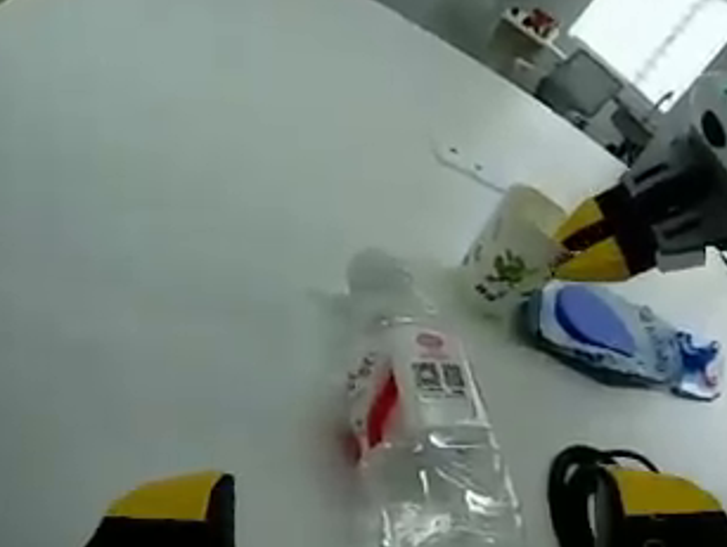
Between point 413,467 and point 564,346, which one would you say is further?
point 564,346

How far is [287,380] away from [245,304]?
0.150 ft

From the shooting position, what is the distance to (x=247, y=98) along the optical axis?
388 millimetres

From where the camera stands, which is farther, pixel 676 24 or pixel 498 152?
pixel 676 24

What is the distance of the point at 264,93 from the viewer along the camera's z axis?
409 millimetres

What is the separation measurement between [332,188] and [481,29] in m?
1.450

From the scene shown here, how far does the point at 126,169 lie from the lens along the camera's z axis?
0.866ft

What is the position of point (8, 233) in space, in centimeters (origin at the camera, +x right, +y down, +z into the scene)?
(-17.0, -1.7, 19.3)

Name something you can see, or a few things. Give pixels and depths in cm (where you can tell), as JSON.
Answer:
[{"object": "cream paper cup", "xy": [517, 242], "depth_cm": 31.4}, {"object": "round white tabletop", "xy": [69, 240], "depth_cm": 21.3}, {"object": "clear crumpled plastic bottle", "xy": [420, 448]}]

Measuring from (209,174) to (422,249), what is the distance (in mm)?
164

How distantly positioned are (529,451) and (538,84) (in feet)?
10.628

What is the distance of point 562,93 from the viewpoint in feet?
9.474

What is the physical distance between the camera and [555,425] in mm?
309

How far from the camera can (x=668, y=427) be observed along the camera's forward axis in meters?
0.390

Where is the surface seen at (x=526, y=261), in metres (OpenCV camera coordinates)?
(0.107, -0.008, 0.316)

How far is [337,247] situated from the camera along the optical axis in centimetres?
32.1

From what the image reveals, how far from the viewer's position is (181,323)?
22.0cm

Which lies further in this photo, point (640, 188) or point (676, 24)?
point (676, 24)
